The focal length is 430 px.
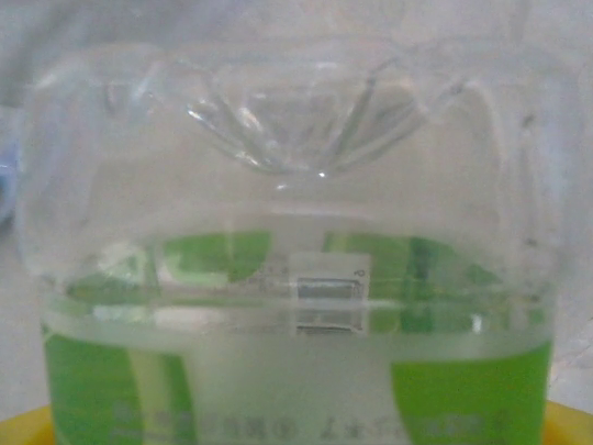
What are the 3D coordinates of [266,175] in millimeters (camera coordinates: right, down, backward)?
(-10, -15, -137)

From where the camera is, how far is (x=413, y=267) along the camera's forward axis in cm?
13.5

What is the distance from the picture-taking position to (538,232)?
13.6cm

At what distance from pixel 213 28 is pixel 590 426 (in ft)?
0.47

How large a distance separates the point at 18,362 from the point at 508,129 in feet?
0.58

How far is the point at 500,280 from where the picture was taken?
135 millimetres

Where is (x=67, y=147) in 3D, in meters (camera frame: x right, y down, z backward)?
(-0.075, -0.024, -0.140)

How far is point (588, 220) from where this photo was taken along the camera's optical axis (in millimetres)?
138

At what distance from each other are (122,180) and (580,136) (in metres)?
0.15

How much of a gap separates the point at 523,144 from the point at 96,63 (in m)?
0.14

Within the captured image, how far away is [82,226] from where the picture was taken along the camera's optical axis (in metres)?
0.14

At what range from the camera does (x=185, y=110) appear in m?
0.14

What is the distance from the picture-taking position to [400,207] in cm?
13.6

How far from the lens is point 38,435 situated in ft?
0.21

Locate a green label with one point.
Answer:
[297,403]
